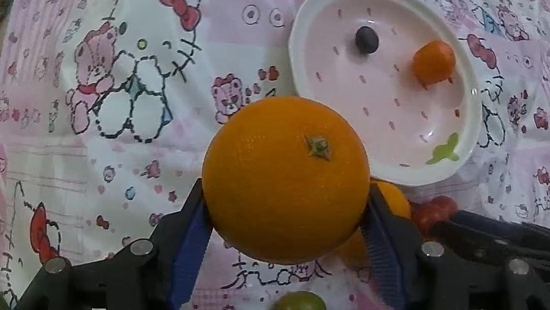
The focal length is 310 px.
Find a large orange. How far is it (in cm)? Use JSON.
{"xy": [285, 169], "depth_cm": 8.8}
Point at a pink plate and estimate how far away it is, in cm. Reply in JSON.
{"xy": [416, 132], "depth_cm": 26.1}
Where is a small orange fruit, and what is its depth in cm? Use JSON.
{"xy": [434, 62], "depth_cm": 25.7}
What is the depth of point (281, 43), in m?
0.246
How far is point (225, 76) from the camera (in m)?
0.224
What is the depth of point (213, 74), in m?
0.220
